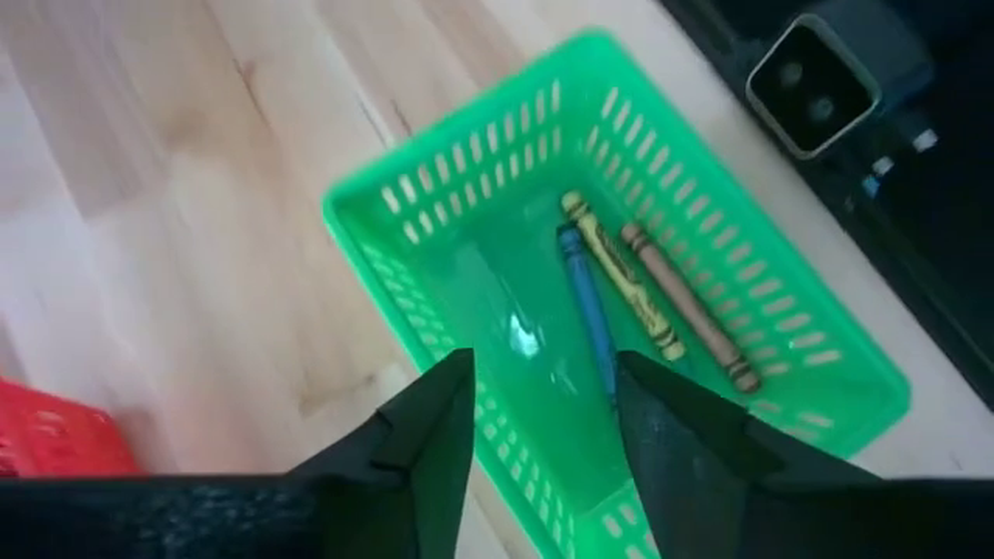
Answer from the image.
In end-effector coordinates, the vertical delta from the gripper's pointing axis to the green basket at x=451, y=218 is 1.2 cm up.
The forward distance from the fingertips along the tool axis to the green basket at x=451, y=218 is 9.9 cm.
